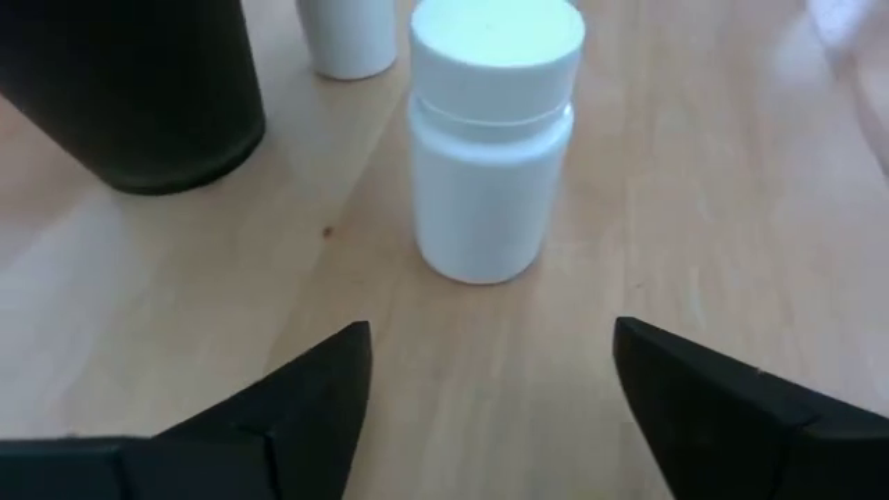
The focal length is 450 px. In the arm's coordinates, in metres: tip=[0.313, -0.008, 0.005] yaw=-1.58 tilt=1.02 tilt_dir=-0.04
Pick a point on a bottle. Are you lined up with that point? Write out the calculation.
Bottle: at (495, 139)
Going straight down, the gripper lands at: (482, 361)
Offset right in the picture ≈ -0.002 m
Offset up in the picture ≈ 0.023 m
Picture right, in the arm's axes = (cos(yaw), sin(yaw)) = (cos(-1.58), sin(-1.58)) = (-0.009, -1.000)
Picture up, in the arm's axes = (-sin(yaw), cos(yaw)) = (1.000, -0.009)
Move = offset right · picture right + offset up · picture up = -0.002 · (-0.009, -1.000) + 0.023 · (1.000, -0.009) = (0.023, 0.002) m
New position = tip + move = (0.313, -0.008) + (0.023, 0.002) = (0.336, -0.006) m
Distance to move = √(0.023² + 0.002²) = 0.023 m
Lined up (within 0.02 m)? 0.023 ≥ 0.02, so no
